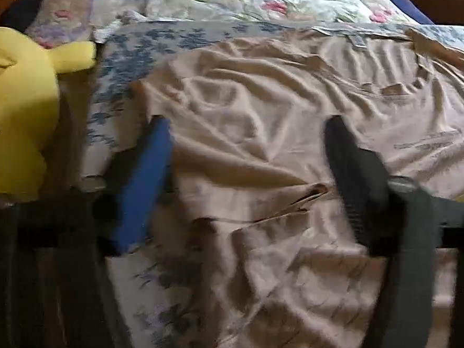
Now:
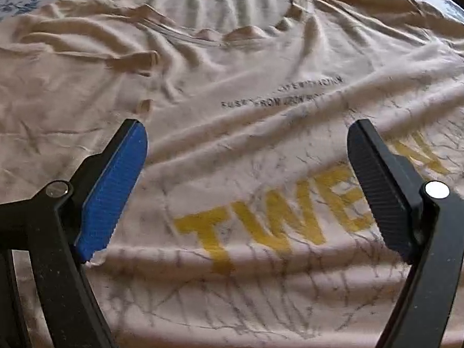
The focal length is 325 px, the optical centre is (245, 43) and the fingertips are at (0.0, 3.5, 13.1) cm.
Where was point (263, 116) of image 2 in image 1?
[421, 156]
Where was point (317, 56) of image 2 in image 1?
[445, 112]
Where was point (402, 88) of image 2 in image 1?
out of view
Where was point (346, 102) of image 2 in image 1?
out of view
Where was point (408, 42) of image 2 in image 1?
out of view
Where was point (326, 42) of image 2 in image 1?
[448, 100]
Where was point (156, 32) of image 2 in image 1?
[330, 82]
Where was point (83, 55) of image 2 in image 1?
[273, 97]
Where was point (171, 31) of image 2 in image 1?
[341, 82]
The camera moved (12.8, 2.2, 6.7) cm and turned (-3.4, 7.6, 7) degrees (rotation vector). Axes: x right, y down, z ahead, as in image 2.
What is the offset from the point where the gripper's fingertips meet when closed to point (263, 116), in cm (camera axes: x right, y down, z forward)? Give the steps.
Match in image 1: (421, 156)
Lens distortion: too large to triangulate
Estimated depth ≈ 21.9 cm
Right of the camera = (x − centre x) × depth / focal length = (263 − 245) × 21.9 / 325 = 1.2 cm
Down from the camera = (y − centre y) × depth / focal length = (116 − 43) × 21.9 / 325 = 4.9 cm
From the fingertips = (right, down, depth) − fingertips = (1.2, 4.9, 21.9) − (0.0, 3.5, 13.1) = (1.2, 1.4, 8.8) cm
Is that point where the fingertips would close? no
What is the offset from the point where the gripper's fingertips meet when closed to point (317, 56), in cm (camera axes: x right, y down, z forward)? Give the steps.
Match in image 1: (445, 112)
Lens distortion: too large to triangulate
Estimated depth ≈ 28.0 cm
Right of the camera = (x − centre x) × depth / focal length = (317 − 245) × 28.0 / 325 = 6.2 cm
Down from the camera = (y − centre y) × depth / focal length = (56 − 43) × 28.0 / 325 = 1.1 cm
From the fingertips = (right, down, depth) − fingertips = (6.2, 1.1, 28.0) − (0.0, 3.5, 13.1) = (6.2, -2.4, 14.9) cm
Is that point where the fingertips would close? no
